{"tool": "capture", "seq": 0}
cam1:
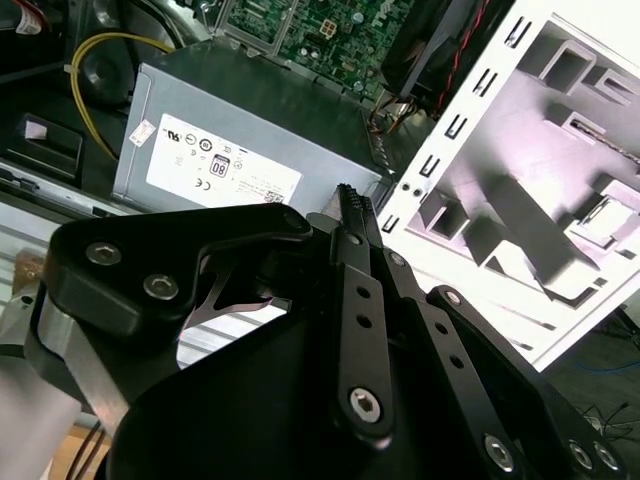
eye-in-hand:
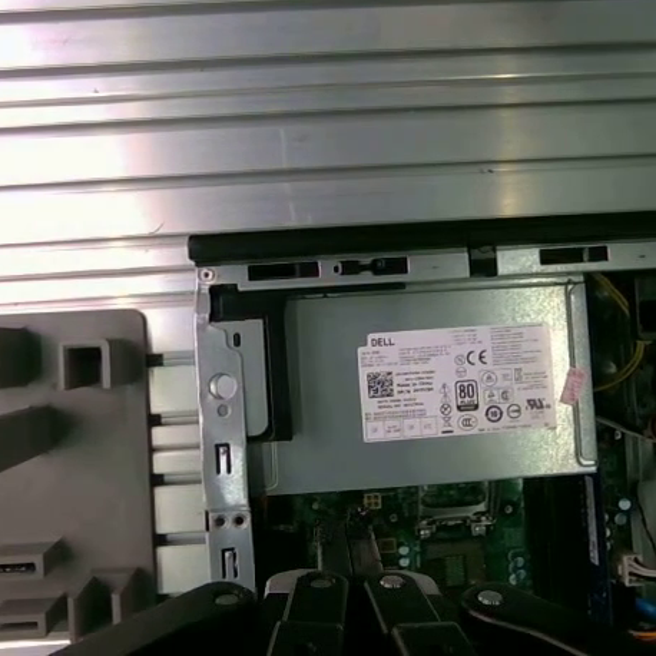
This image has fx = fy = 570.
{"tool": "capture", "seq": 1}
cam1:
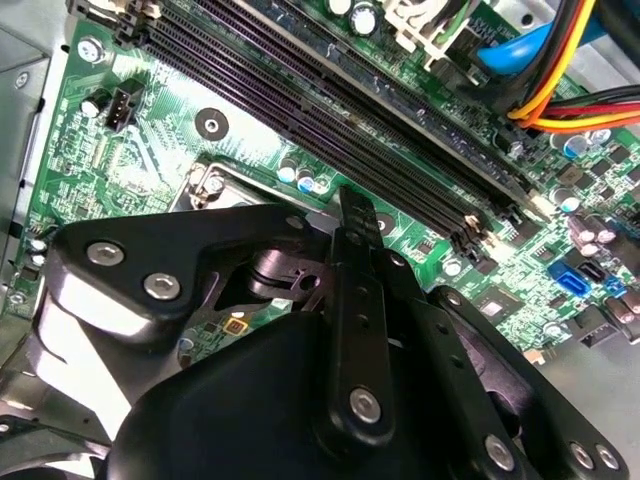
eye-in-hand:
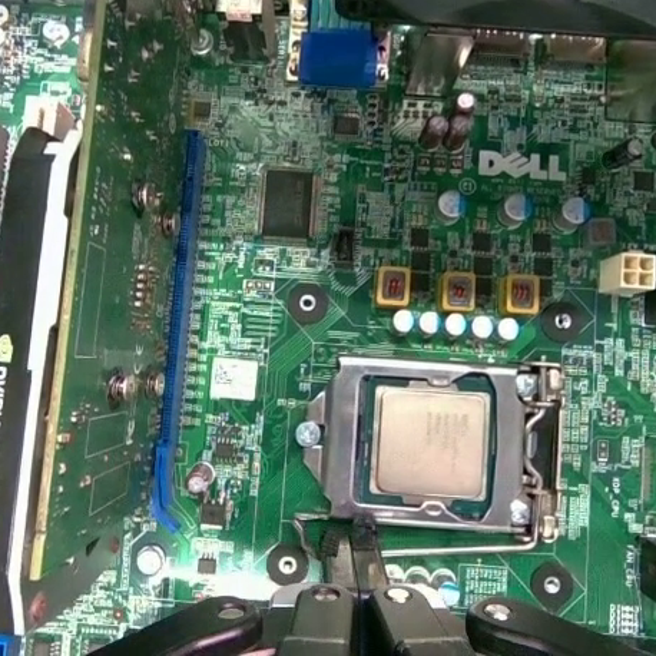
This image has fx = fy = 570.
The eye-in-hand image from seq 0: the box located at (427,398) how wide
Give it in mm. About 78mm
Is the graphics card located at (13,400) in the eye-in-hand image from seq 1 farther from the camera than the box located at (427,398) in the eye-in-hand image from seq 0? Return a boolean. False
